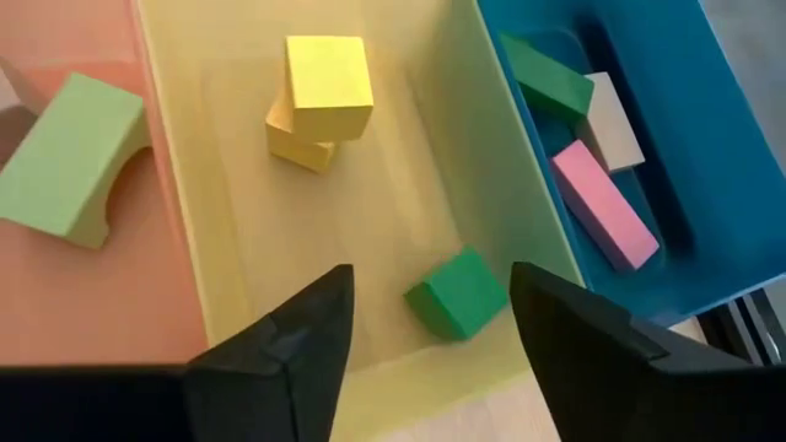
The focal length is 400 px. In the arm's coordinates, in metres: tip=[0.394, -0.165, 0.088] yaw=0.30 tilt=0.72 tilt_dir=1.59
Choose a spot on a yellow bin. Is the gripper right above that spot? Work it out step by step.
Yellow bin: at (233, 270)
Spot straight below the gripper: (371, 316)
Gap right in the picture ≈ -0.064 m
Gap up in the picture ≈ 0.018 m
Picture right, in the arm's axes = (cos(yaw), sin(yaw)) = (cos(0.30), sin(0.30)) = (0.955, 0.296)
Picture up, in the arm's axes = (-sin(yaw), cos(yaw)) = (-0.296, 0.955)
Move = gap right × picture right + gap up × picture up = -0.064 × (0.955, 0.296) + 0.018 × (-0.296, 0.955) = (-0.066, -0.002) m
New position = tip + move = (0.394, -0.165) + (-0.066, -0.002) = (0.328, -0.167) m
Distance to move = √((-0.066)² + (-0.002)²) = 0.066 m
Lined up (within 0.02 m)? 0.066 ≥ 0.02, so no
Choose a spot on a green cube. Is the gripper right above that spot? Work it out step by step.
Green cube: at (457, 291)
Spot straight below the gripper: (371, 316)
Gap right in the picture ≈ 0.032 m
Gap up in the picture ≈ 0.009 m
Picture right, in the arm's axes = (cos(yaw), sin(yaw)) = (cos(0.30), sin(0.30)) = (0.955, 0.296)
Picture up, in the arm's axes = (-sin(yaw), cos(yaw)) = (-0.296, 0.955)
Move = gap right × picture right + gap up × picture up = 0.032 × (0.955, 0.296) + 0.009 × (-0.296, 0.955) = (0.028, 0.018) m
New position = tip + move = (0.394, -0.165) + (0.028, 0.018) = (0.422, -0.147) m
Distance to move = √(0.028² + 0.018²) = 0.033 m
Lined up (within 0.02 m)? 0.033 ≥ 0.02, so no
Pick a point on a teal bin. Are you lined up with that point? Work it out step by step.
Teal bin: at (688, 160)
Spot straight below the gripper: (371, 316)
Gap right in the picture ≈ 0.171 m
Gap up in the picture ≈ 0.085 m
Picture right, in the arm's axes = (cos(yaw), sin(yaw)) = (cos(0.30), sin(0.30)) = (0.955, 0.296)
Picture up, in the arm's axes = (-sin(yaw), cos(yaw)) = (-0.296, 0.955)
Move = gap right × picture right + gap up × picture up = 0.171 × (0.955, 0.296) + 0.085 × (-0.296, 0.955) = (0.138, 0.132) m
New position = tip + move = (0.394, -0.165) + (0.138, 0.132) = (0.532, -0.033) m
Distance to move = √(0.138² + 0.132²) = 0.191 m
Lined up (within 0.02 m)? 0.191 ≥ 0.02, so no
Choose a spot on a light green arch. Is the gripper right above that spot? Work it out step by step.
Light green arch: at (74, 152)
Spot straight below the gripper: (371, 316)
Gap right in the picture ≈ -0.120 m
Gap up in the picture ≈ 0.053 m
Picture right, in the arm's axes = (cos(yaw), sin(yaw)) = (cos(0.30), sin(0.30)) = (0.955, 0.296)
Picture up, in the arm's axes = (-sin(yaw), cos(yaw)) = (-0.296, 0.955)
Move = gap right × picture right + gap up × picture up = -0.120 × (0.955, 0.296) + 0.053 × (-0.296, 0.955) = (-0.130, 0.015) m
New position = tip + move = (0.394, -0.165) + (-0.130, 0.015) = (0.264, -0.150) m
Distance to move = √((-0.130)² + 0.015²) = 0.131 m
Lined up (within 0.02 m)? 0.131 ≥ 0.02, so no
